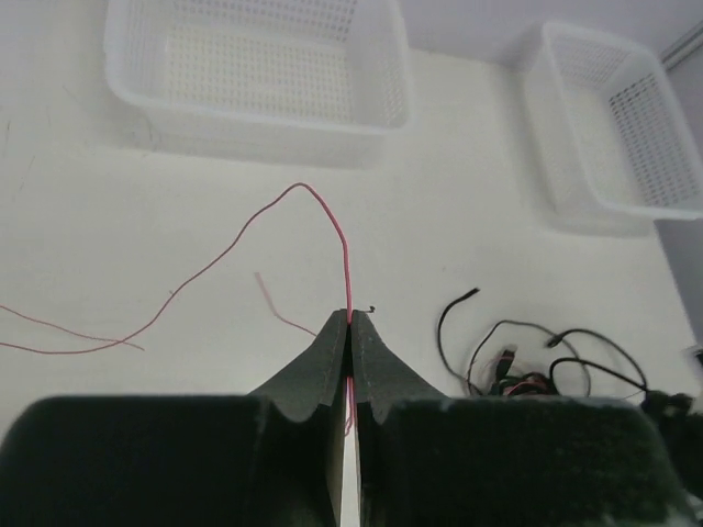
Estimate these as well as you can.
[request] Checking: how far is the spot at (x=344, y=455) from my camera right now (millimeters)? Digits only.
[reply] 89
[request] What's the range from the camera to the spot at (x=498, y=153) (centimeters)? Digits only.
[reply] 70.6
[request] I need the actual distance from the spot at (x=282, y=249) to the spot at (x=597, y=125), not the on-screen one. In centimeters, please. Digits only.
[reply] 65.9
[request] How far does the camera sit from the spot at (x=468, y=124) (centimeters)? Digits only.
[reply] 70.6
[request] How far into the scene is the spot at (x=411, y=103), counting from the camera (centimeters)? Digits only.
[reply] 54.3
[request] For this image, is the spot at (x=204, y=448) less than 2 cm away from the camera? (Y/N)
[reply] N.
